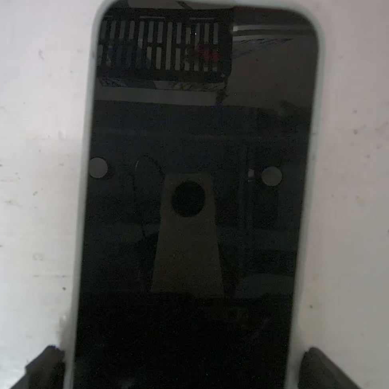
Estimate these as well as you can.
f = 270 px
pointing line of jaws within 20 mm of the dark-screened phone at pixel <195, 222>
Answer: No
Relative to my fingertips, how far to the side is the pale phone case at pixel <305, 238>?
Answer: Right: 45 mm
Tell me whether the jaws would still fall short of the pale phone case at pixel <305, 238> once pushed 43 mm along their axis.
Answer: No
